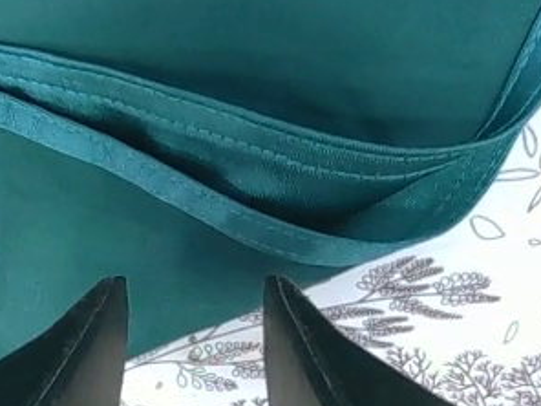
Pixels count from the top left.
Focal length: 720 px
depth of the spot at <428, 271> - 17.9cm
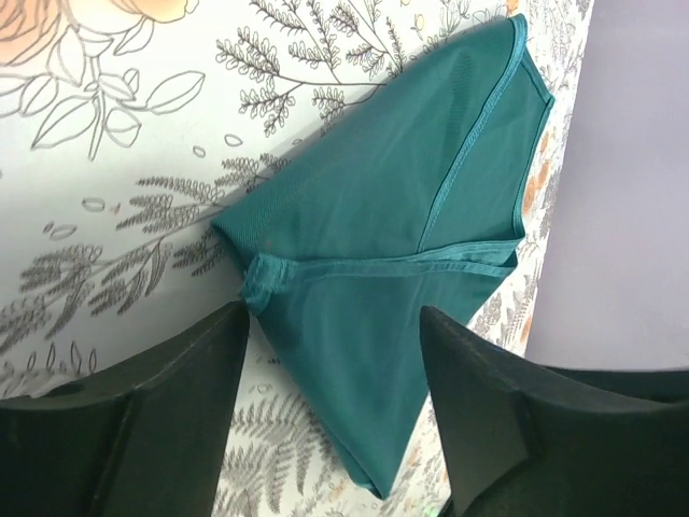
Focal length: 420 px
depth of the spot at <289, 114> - 15.3cm
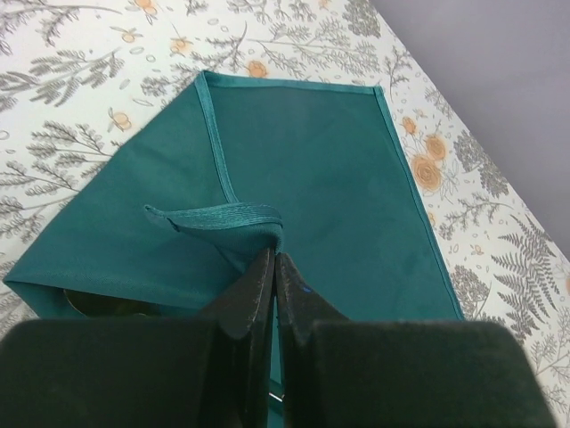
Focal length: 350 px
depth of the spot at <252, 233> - 14.4cm
